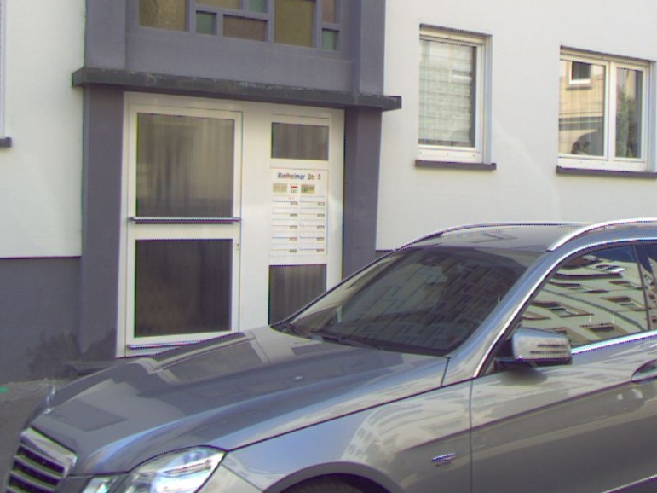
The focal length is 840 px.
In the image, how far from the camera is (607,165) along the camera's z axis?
1005 centimetres

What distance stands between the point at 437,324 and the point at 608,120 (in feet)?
21.3

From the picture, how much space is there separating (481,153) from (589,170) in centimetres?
166

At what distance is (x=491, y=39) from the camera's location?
913cm

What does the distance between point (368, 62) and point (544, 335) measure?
450cm

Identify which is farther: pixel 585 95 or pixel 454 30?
pixel 585 95

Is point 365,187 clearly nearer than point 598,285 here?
No

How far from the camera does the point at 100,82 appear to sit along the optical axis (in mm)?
6818

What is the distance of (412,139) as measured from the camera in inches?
348

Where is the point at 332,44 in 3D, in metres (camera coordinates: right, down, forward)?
(0.05, -1.87, 8.00)

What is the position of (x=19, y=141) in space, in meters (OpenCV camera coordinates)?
(-2.47, -0.82, 6.78)

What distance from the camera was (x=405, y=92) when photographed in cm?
856

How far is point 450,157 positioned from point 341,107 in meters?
1.39

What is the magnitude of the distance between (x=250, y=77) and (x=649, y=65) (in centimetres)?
562

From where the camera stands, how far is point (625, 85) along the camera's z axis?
1088 centimetres

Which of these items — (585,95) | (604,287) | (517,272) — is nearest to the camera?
(517,272)

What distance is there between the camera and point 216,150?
9537 mm

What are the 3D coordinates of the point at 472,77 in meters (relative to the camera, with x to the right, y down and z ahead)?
(1.61, -1.81, 9.22)

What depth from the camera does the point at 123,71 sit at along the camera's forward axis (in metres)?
6.77

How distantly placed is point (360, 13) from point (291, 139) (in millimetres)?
1756

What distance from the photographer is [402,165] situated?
8594 millimetres

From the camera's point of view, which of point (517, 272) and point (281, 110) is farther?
point (281, 110)

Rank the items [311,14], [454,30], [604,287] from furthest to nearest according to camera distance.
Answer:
[454,30] > [311,14] > [604,287]
